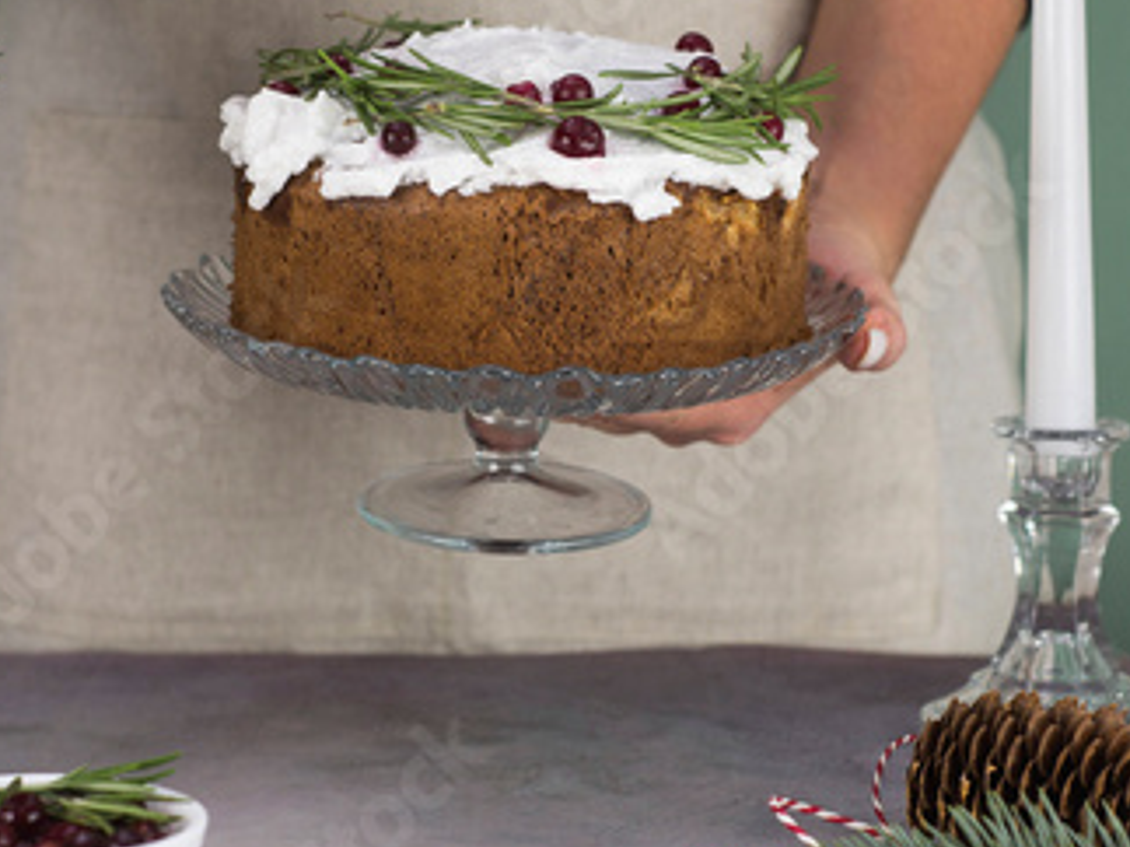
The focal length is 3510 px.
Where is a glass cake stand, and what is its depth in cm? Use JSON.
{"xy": [502, 425], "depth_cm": 115.8}
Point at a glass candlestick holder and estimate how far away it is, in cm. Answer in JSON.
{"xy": [1061, 579], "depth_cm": 104.0}
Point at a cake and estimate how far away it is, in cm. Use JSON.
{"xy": [523, 201], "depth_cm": 108.5}
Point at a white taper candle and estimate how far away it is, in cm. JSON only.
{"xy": [1061, 75], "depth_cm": 101.9}
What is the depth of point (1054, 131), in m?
1.016
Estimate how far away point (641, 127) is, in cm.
107.2
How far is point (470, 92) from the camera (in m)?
1.078
